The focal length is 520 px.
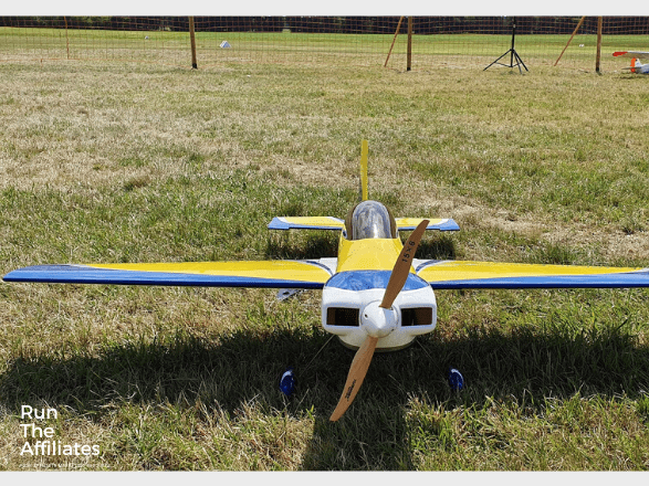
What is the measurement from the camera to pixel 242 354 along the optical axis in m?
4.06

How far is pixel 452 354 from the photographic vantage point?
3.97 metres

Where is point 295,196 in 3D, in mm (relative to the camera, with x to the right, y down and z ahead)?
(-402, -667, 7450)

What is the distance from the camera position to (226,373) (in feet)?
12.5

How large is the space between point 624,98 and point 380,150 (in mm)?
10903

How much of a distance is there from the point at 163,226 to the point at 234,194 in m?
1.45

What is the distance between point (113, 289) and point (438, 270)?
3023 millimetres

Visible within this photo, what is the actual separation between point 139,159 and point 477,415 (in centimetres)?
774

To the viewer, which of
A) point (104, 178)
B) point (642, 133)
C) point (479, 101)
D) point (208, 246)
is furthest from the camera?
point (479, 101)

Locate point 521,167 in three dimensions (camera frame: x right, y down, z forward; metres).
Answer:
(3.35, -1.29, 8.68)

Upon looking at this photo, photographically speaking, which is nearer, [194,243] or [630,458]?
[630,458]

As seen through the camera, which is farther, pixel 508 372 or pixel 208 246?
pixel 208 246

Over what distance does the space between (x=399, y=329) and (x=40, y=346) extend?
9.53 ft

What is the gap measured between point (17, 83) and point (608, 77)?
24644 mm

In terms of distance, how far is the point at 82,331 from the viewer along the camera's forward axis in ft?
14.4

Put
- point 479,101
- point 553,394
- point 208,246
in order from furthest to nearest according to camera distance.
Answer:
point 479,101 > point 208,246 > point 553,394

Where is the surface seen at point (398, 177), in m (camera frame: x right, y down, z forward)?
(1.22, -1.08, 8.53)

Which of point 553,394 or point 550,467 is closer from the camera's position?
point 550,467

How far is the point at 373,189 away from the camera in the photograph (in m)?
7.89

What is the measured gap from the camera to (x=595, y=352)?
151 inches

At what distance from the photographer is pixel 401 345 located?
10.5 feet

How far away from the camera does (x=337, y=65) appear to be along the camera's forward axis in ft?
93.1

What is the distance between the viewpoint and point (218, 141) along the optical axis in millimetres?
10711
